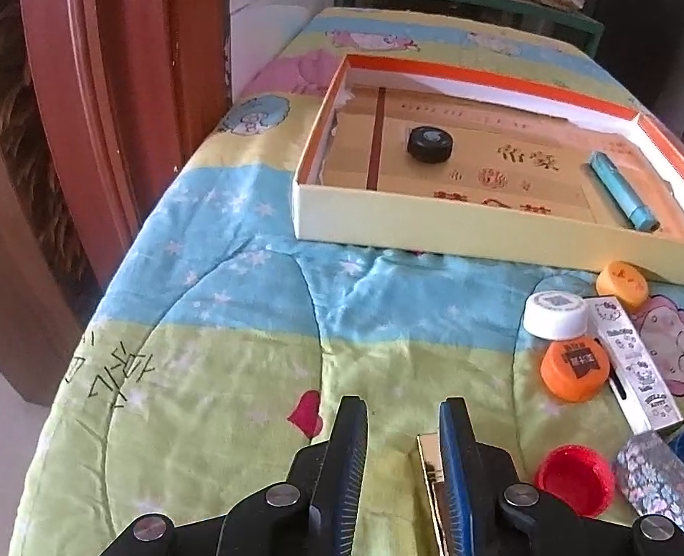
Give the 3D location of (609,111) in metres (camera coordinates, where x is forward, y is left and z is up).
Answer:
(0.359, -0.260, 0.171)

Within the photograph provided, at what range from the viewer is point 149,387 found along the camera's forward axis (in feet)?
0.540

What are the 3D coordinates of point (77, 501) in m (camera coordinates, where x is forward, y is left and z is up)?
(0.127, 0.102, -0.080)

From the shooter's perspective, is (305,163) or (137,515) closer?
(137,515)

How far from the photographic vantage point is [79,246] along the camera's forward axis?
1.337 ft

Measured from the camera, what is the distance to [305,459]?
0.095m

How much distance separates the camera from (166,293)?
7.96 inches

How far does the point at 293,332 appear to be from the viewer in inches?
7.40

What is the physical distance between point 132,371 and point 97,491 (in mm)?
54

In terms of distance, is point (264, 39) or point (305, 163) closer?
point (305, 163)

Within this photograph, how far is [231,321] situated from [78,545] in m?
0.116

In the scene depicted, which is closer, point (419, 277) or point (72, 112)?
point (419, 277)

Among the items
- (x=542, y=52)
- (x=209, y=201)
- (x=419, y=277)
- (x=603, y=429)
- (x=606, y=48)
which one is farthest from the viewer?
(x=606, y=48)

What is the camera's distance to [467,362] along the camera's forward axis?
179mm

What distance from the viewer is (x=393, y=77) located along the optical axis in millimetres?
376

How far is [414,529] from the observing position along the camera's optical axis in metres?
0.130

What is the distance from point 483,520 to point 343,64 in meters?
0.358

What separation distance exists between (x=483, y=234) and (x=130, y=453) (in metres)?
0.189

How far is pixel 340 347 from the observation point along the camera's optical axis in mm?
183

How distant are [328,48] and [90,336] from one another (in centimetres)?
44.7

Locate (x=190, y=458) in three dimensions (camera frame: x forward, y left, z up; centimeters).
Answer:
(14.5, 5.7, -6.4)

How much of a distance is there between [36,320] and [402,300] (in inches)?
20.89

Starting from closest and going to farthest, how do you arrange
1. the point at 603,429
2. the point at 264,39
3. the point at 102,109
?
the point at 603,429, the point at 102,109, the point at 264,39
